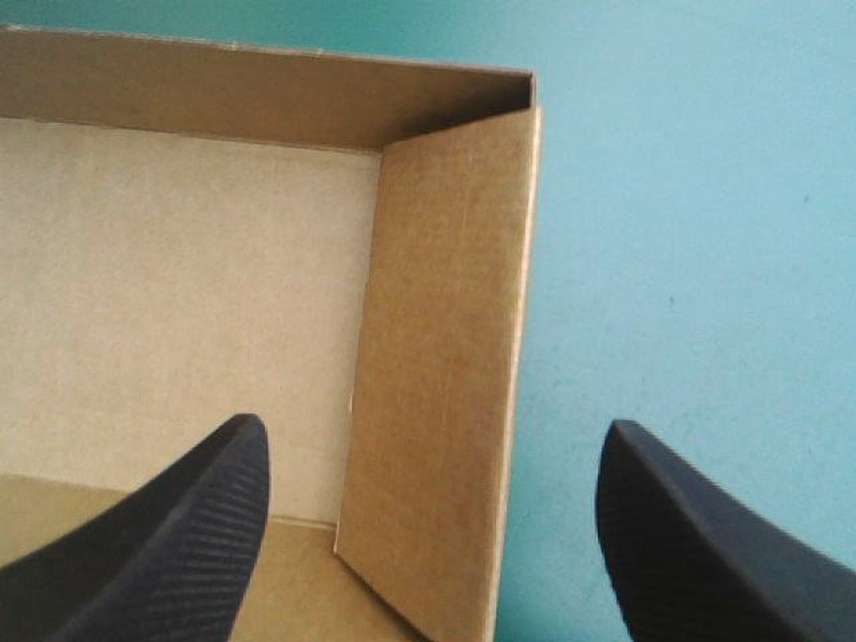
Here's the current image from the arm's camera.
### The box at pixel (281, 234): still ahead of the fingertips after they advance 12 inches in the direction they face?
No.

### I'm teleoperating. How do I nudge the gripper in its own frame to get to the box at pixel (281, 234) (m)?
left 0.078 / down 0.022 / forward 0.230

